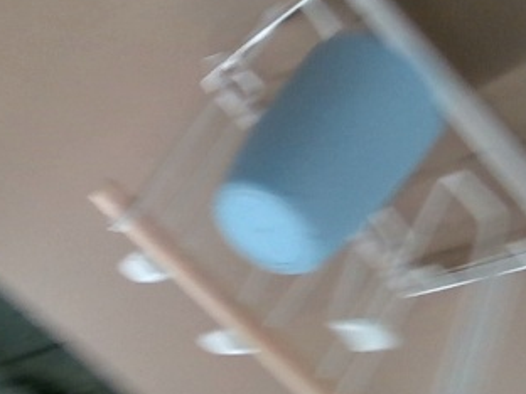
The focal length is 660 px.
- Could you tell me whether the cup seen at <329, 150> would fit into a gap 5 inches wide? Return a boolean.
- true
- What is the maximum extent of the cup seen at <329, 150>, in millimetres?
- Looks like 114 millimetres.
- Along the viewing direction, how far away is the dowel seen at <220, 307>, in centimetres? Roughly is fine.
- 31 centimetres, roughly.
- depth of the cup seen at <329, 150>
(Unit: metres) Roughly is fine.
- The camera is 0.27 metres from the cup seen at <329, 150>.
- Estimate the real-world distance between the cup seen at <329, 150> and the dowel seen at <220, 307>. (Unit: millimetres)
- My estimate is 94 millimetres.
